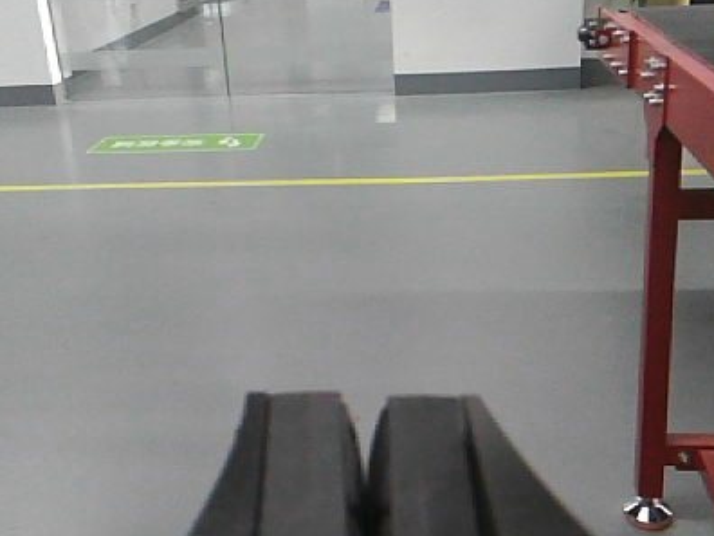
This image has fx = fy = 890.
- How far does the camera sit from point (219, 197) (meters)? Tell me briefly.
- About 3.19m from the camera.
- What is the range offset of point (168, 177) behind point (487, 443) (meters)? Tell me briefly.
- Point (168, 177) is 3.32m farther back.
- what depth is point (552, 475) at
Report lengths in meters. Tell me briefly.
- About 1.63m from the camera.
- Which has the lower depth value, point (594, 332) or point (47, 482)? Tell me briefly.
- Point (47, 482) sits closer.
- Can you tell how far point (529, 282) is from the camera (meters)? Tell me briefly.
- I'd say 2.37m.
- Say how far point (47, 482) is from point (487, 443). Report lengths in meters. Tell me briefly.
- They're about 1.74m apart.
